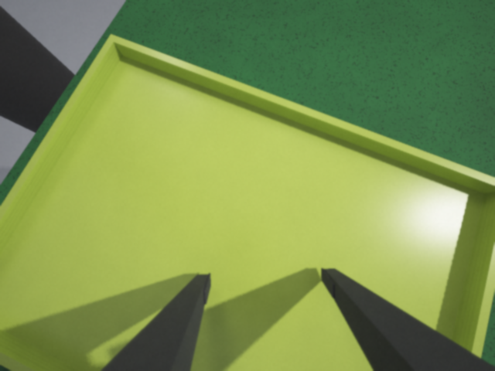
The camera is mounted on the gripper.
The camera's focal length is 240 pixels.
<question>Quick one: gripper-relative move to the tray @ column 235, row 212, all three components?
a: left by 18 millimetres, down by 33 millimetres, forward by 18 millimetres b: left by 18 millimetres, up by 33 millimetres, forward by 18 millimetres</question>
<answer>b: left by 18 millimetres, up by 33 millimetres, forward by 18 millimetres</answer>
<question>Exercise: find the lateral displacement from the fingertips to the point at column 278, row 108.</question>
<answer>right by 10 millimetres</answer>
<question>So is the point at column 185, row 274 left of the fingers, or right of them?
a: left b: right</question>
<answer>a: left</answer>
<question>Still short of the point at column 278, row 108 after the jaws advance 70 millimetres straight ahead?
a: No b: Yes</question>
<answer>a: No</answer>
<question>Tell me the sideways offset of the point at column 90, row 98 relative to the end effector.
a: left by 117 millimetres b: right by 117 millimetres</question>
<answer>a: left by 117 millimetres</answer>
